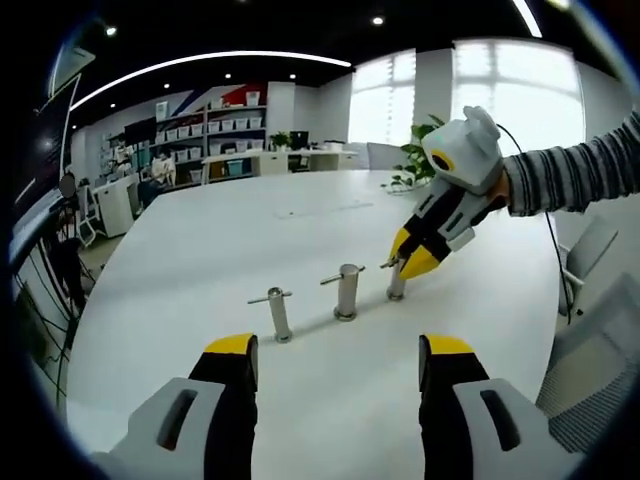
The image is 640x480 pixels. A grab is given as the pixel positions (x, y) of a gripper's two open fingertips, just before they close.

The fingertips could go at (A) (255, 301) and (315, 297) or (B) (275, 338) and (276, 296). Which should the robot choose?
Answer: B

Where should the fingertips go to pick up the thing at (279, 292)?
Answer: [[240, 317], [305, 314]]

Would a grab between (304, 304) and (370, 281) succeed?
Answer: Yes

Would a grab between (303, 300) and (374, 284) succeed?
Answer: Yes

